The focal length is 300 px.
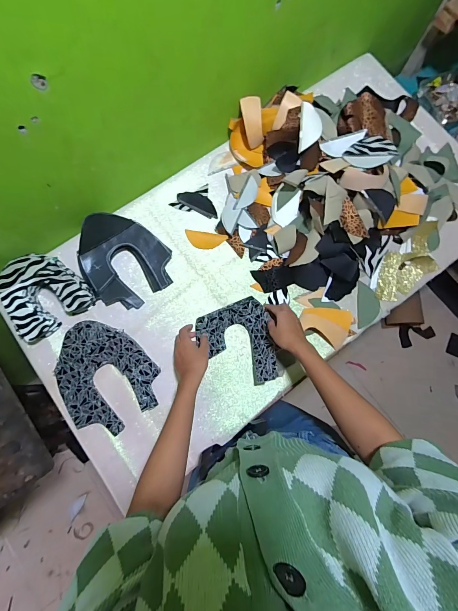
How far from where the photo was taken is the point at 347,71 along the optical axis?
83.5 centimetres

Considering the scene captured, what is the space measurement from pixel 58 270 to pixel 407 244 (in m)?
0.832

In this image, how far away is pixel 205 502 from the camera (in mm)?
284

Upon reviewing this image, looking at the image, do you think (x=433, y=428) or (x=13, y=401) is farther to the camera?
(x=433, y=428)

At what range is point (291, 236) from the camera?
0.715 meters

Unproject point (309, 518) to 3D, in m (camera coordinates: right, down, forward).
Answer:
(0.066, 0.176, 0.246)

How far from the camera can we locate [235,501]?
274mm

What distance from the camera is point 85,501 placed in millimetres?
1238

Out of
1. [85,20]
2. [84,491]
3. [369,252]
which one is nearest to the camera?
[85,20]

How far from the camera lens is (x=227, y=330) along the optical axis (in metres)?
0.692

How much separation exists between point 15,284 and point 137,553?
0.575 m

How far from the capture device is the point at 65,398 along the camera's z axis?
24.17 inches

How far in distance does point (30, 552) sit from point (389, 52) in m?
2.172

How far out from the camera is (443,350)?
1.423 meters

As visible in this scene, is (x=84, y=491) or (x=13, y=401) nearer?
(x=13, y=401)

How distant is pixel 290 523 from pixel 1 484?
0.664 meters

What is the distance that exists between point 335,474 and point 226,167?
0.733m

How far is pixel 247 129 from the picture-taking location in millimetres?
737

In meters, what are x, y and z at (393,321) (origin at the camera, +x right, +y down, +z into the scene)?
(0.804, 0.078, 1.456)

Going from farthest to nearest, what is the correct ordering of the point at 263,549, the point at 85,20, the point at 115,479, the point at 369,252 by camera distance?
the point at 369,252 → the point at 115,479 → the point at 85,20 → the point at 263,549

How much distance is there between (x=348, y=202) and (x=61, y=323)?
71.6 centimetres

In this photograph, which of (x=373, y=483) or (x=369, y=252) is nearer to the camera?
(x=373, y=483)

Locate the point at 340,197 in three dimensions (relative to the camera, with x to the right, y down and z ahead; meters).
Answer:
(0.253, -0.244, 0.675)
